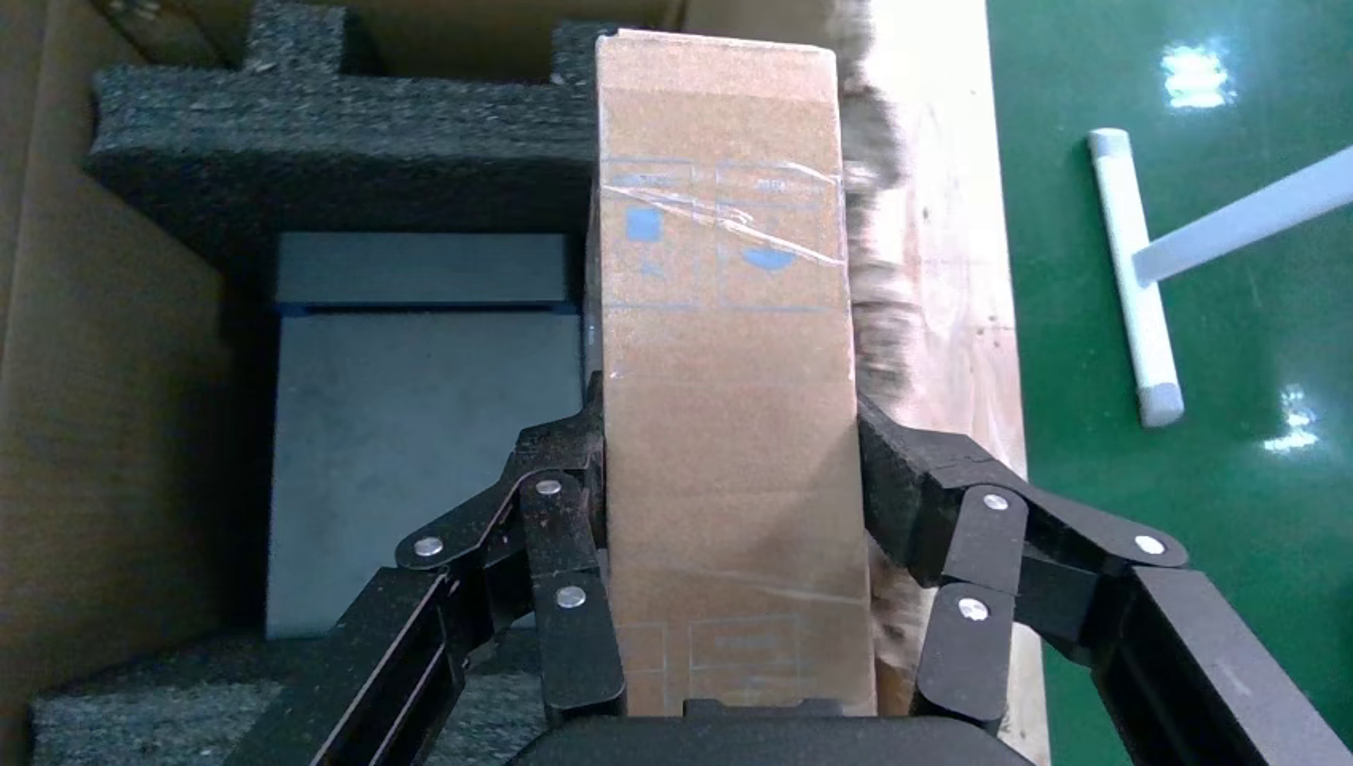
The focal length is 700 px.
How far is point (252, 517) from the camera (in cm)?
43.5
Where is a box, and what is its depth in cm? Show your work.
Pixel: (739, 575)
Endpoints: (604, 379), (851, 366)
Size in the image = sqrt((851 - 604)^2 + (379 - 366)^2) = 247 px
Actual size ≈ 5.0 cm
Distance from the camera = focal length * actual size / size in the image = 700 * 5.0 / 247 = 14.2 cm
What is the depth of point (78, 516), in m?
0.29
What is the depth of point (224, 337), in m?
0.41
